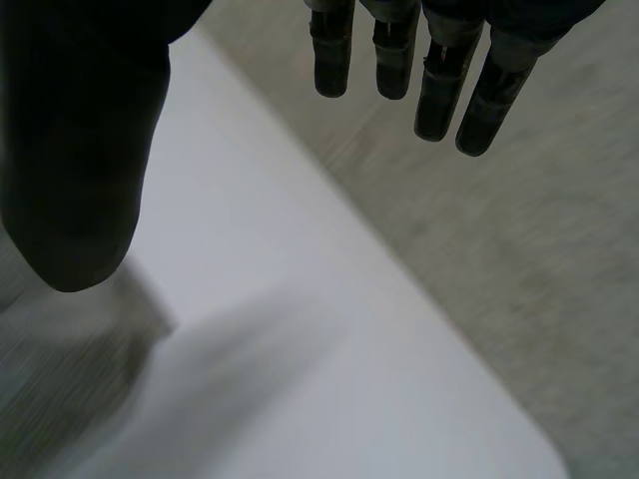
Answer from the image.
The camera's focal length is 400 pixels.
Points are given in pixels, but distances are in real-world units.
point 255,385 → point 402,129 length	19.6 in.
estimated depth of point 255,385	14.0 in.
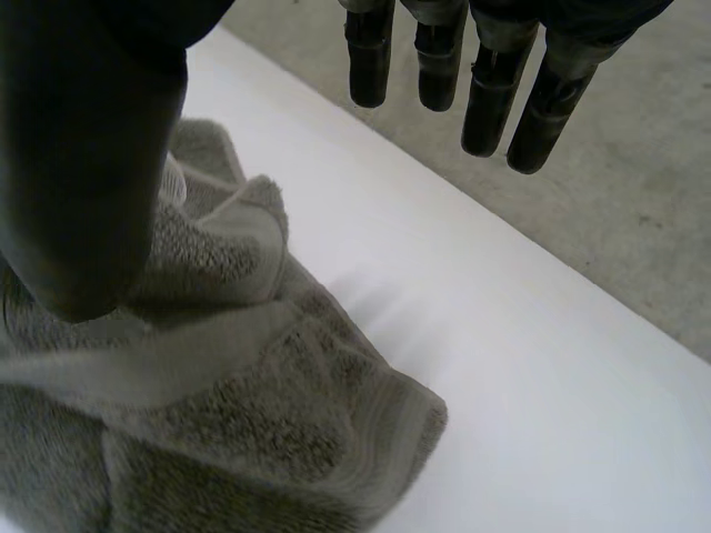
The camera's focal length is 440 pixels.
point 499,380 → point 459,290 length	4.0 in.
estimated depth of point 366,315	12.6 in.
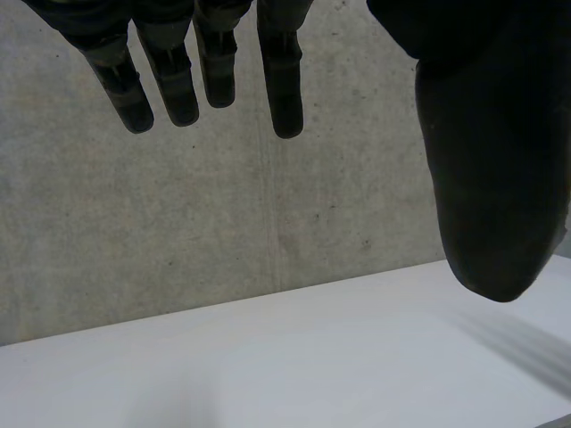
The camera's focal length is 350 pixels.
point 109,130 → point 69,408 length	17.1 in.
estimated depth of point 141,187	25.3 in.
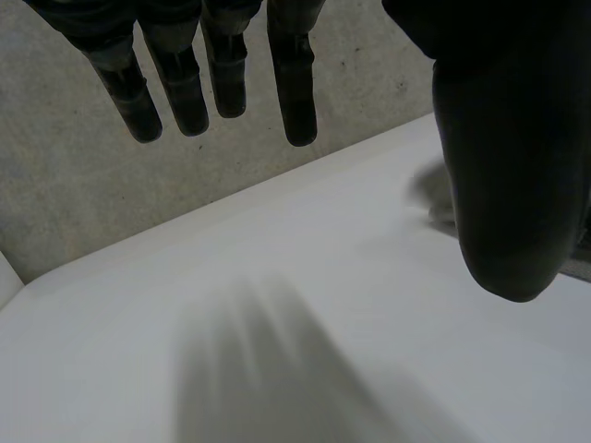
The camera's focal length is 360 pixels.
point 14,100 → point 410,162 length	23.2 in.
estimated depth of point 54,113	22.1 in.
